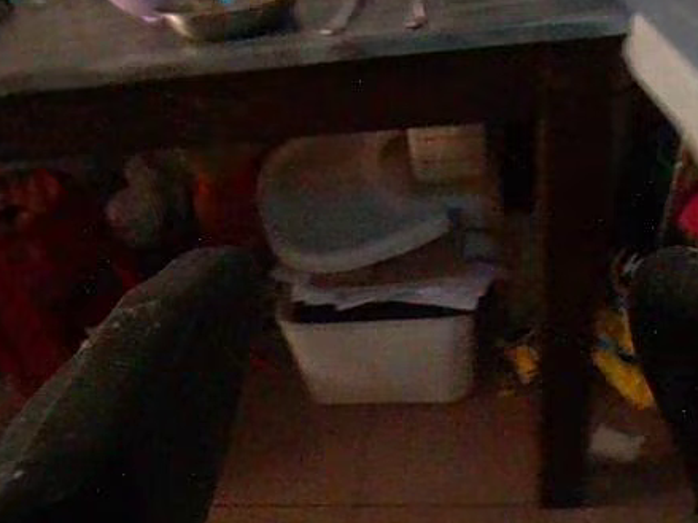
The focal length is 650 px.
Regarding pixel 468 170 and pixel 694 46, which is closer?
pixel 694 46

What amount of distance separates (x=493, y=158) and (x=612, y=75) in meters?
0.586

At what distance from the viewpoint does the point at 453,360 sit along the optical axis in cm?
95.2

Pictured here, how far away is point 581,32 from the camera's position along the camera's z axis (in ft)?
1.479

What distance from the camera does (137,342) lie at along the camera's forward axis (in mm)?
71

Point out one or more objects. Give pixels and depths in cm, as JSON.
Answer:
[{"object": "white lidded plastic bin", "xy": [382, 361], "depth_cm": 97.4}]

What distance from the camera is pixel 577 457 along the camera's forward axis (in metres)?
0.788

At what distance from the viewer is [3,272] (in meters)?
0.855

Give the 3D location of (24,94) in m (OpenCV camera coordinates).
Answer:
(-0.264, -0.137, 0.551)

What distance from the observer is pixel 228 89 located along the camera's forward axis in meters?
0.524

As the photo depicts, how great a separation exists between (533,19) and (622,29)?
6.4 cm

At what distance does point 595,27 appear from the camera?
447 millimetres

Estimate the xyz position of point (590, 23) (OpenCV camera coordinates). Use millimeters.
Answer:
(174, -172, 447)

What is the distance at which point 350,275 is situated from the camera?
0.946m

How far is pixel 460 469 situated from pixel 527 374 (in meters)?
0.178

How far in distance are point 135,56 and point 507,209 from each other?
63.7cm

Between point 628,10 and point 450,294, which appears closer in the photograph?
point 628,10

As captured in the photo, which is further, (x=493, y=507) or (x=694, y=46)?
(x=493, y=507)
